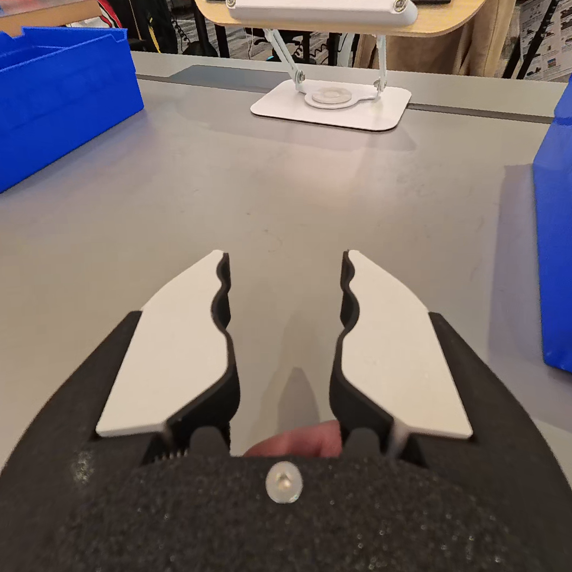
Need depth of the grey desk at (202, 208) from the camera. Measure in cm. Leave out the unit.
30.6
Does the cube box at (31, 112) or the white stand at (330, 100) sit farther from the camera?
white stand
Range to point (15, 136)? Measure in cm. Leave out the unit.
33.2
Which is nearer to us in this shot, point (376, 133) or point (423, 407)?
point (423, 407)
